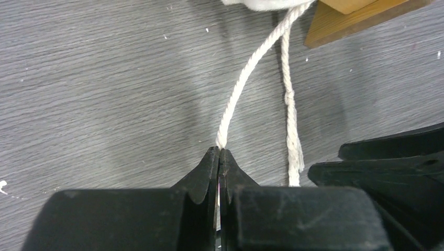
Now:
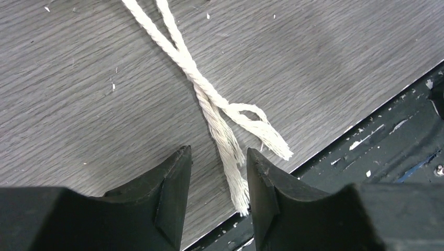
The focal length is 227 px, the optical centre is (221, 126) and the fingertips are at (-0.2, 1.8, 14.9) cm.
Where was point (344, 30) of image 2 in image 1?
[397, 92]
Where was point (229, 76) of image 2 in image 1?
[308, 106]
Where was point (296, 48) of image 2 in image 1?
[359, 97]
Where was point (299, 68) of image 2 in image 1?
[356, 112]
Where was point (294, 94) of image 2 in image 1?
[348, 130]
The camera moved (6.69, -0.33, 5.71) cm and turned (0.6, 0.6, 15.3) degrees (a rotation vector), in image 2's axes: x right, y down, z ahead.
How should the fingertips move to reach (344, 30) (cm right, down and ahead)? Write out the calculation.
In image 1: (397, 92)
Lens distortion: small
Corrected for the turn = (397, 92) rotated by (-0.6, -0.6, -15.3) degrees = (378, 50)
Shift in x = 378 - 344 = 34 px
Pixels from centre = 378 - 221 = 157 px
Depth = (focal length * move right - pixels from centre * move ahead) / shift = (227 * 6.69 - 157 * 5.71) / 34 = (1518.63 - 896.47) / 34 = 622.16 / 34 = 18.3 cm
Right of the camera: about 10.0 cm
Down from the camera: about -8.0 cm
From the fingertips = (right, down, depth) - fingertips = (10.0, -8.0, 18.3) - (-0.2, 1.8, 14.9) = (10.2, -9.8, 3.4) cm
Would closing now pinch that exact spot? no
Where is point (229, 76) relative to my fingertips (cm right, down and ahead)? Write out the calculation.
In image 1: (308, 106)
Lens distortion: small
Corrected for the turn = (308, 106) rotated by (-0.6, -0.6, -15.3) degrees = (297, 87)
Shift in x = 297 - 229 = 68 px
Pixels from centre = 297 - 221 = 76 px
Depth = (focal length * move right - pixels from centre * move ahead) / shift = (227 * 6.69 - 76 * 5.71) / 68 = (1518.63 - 433.96) / 68 = 1084.67 / 68 = 16.0 cm
Right of the camera = (x - centre x) * depth / focal length = (229 - 221) * 16.0 / 227 = 0.6 cm
Down from the camera = (y - centre y) * depth / focal length = (76 - 126) * 16.0 / 227 = -3.5 cm
From the fingertips = (right, down, depth) - fingertips = (0.6, -3.5, 16.0) - (-0.2, 1.8, 14.9) = (0.8, -5.3, 1.1) cm
Would closing now pinch that exact spot? no
